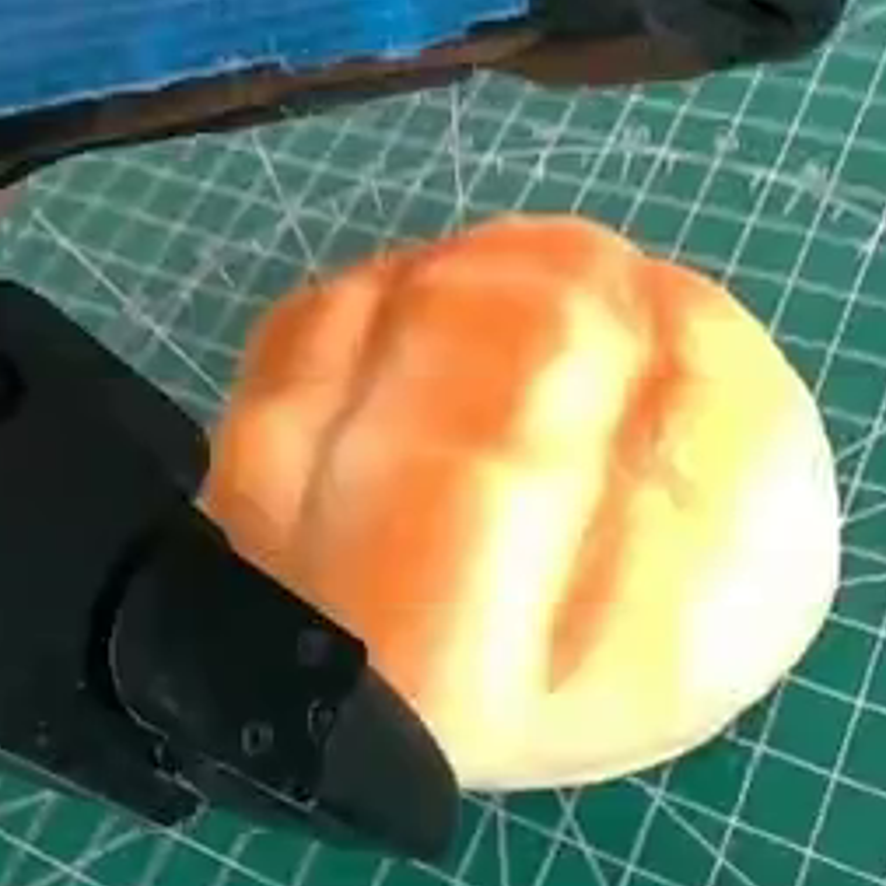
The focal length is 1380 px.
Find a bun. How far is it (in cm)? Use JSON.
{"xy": [534, 488], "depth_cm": 14.8}
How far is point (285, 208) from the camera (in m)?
0.24
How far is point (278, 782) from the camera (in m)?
0.10
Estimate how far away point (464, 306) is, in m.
0.16
